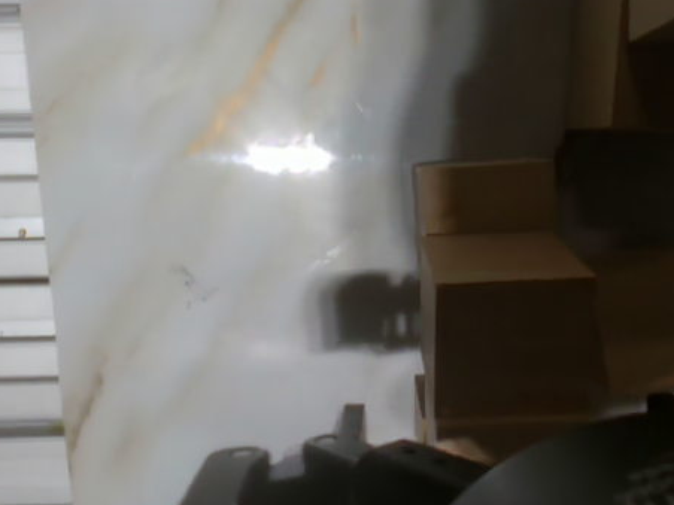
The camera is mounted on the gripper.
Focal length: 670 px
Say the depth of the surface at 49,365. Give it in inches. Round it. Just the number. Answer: 13
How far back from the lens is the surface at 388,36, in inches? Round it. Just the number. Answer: 11
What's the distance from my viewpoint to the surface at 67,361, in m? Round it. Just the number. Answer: 0.32
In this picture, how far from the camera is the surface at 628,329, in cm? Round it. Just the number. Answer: 26
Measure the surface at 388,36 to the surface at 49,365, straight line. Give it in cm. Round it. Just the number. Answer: 21
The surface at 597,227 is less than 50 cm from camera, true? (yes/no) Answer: yes
